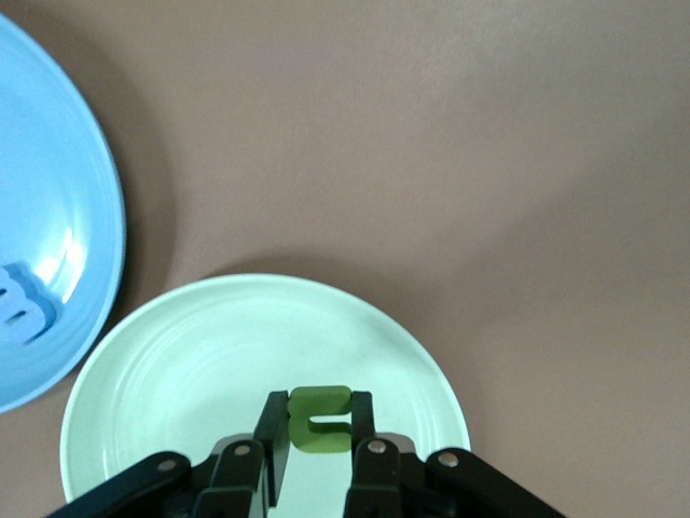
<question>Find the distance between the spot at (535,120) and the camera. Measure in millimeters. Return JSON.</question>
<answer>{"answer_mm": 196}</answer>
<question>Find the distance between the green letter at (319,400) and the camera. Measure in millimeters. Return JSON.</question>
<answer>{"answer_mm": 147}</answer>
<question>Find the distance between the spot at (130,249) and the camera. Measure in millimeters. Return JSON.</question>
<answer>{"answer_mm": 212}</answer>
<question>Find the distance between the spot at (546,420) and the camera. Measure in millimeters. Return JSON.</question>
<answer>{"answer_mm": 220}</answer>
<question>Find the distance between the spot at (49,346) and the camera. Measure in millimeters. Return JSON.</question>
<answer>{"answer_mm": 212}</answer>
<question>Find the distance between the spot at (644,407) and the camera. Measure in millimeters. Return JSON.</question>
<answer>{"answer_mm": 218}</answer>
